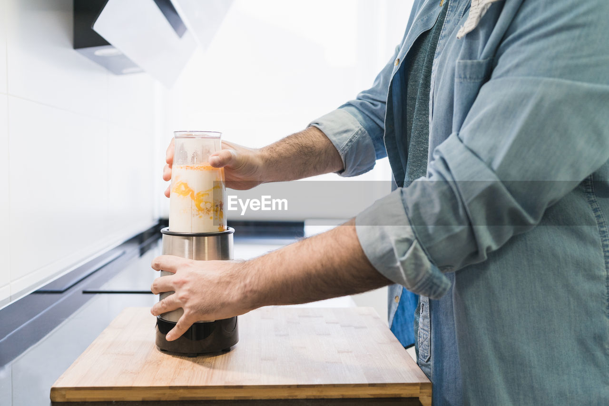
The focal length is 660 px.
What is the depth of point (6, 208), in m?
1.24
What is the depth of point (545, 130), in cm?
82.2
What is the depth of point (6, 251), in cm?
123.8
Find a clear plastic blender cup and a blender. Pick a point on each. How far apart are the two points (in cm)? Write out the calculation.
Clear plastic blender cup: at (196, 184), depth ≈ 105.0 cm
Blender: at (196, 237), depth ≈ 104.6 cm
Difference across the image ≈ 8.3 cm
Depth difference = 105.0 - 104.6 = 0.4 cm
Total distance = √(difference across the image² + depth difference²) = √(8.3² + 0.4²) = 8.3 cm
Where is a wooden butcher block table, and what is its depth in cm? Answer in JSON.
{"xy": [251, 364], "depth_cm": 102.2}
